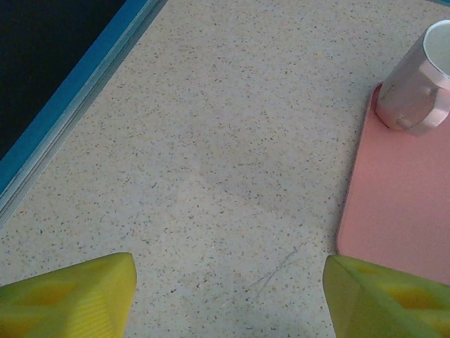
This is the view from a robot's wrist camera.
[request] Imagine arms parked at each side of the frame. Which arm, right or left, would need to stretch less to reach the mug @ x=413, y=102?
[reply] right
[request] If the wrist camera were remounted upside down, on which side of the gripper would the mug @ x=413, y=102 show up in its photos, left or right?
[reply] left
